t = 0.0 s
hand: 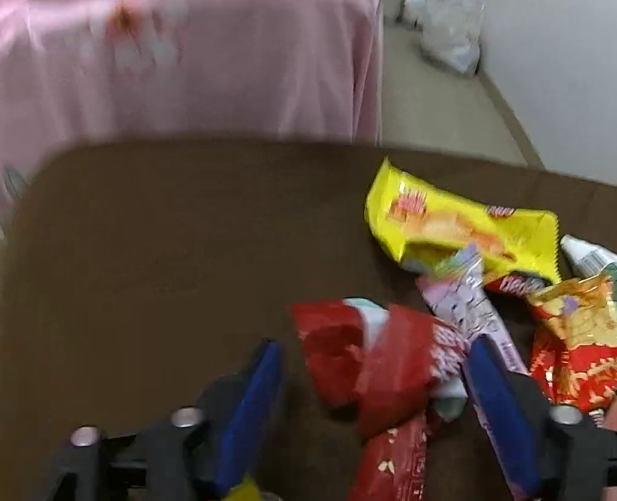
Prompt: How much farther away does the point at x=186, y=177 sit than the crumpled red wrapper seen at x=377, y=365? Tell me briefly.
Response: Something like 7.6 cm.

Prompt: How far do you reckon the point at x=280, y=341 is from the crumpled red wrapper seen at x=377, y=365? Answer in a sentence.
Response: I get 4.5 cm.

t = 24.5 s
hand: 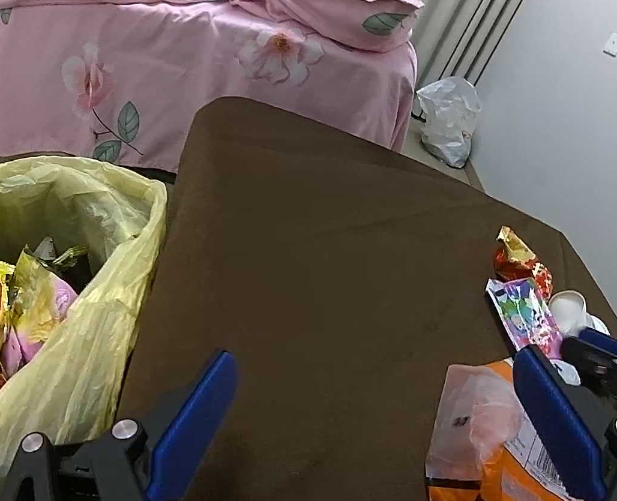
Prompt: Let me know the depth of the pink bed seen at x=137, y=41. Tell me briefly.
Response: Estimated at 41.4 cm.

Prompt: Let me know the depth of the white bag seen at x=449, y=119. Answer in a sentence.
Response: The white bag seen at x=449, y=119 sits about 161.6 cm away.

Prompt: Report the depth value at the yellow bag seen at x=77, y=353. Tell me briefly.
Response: Around 13.8 cm.

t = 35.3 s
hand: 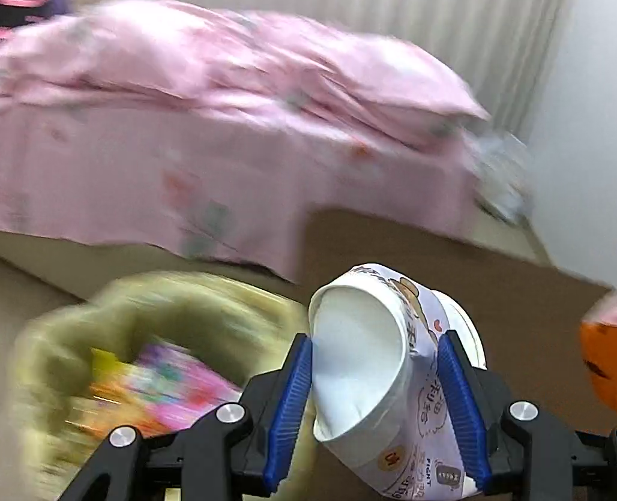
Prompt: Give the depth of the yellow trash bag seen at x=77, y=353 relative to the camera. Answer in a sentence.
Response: That's 25.7 cm.

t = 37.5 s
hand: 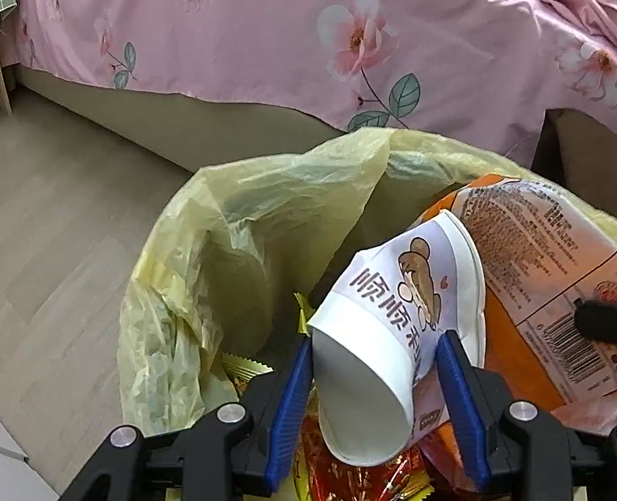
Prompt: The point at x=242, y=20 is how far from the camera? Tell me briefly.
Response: About 47.7 cm from the camera.

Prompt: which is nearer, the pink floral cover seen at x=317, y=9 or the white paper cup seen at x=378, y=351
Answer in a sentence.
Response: The white paper cup is in front.

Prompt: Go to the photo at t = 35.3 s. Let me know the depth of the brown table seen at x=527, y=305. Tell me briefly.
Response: 37.8 cm from the camera.

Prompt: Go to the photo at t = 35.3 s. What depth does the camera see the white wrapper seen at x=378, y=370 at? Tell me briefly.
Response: Approximately 9.4 cm.

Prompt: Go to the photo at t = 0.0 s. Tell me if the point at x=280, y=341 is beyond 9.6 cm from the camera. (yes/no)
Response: Yes

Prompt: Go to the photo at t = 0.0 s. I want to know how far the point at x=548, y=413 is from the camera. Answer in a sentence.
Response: It's about 6.6 cm away.

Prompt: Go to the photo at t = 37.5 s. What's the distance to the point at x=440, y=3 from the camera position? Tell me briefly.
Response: 34.2 cm.

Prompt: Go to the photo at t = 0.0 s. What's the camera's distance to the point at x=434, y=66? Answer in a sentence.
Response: It's 143.1 cm away.

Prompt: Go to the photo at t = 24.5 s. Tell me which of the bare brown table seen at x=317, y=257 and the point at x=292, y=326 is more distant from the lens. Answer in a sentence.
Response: It would be the bare brown table seen at x=317, y=257.

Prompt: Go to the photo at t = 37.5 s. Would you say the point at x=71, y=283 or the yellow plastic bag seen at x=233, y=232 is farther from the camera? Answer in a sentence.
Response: It would be the point at x=71, y=283.

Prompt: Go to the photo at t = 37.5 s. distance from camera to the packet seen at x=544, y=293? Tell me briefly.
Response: 13.5 cm or so.

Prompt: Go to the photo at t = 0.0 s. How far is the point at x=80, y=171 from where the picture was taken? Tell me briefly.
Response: 18.7 cm.

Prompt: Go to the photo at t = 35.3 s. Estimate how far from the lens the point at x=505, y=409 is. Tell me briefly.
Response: Estimated at 7.0 cm.

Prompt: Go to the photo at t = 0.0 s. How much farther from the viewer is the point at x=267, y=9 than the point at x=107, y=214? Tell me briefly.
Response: Around 4.1 cm deeper.

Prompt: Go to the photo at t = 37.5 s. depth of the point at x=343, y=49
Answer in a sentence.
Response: The point at x=343, y=49 sits about 44.2 cm away.

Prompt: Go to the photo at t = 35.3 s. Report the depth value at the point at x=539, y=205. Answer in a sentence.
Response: I'd say 161.2 cm.

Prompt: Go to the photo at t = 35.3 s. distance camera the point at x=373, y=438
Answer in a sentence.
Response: The camera is 9.9 cm from the point at x=373, y=438.

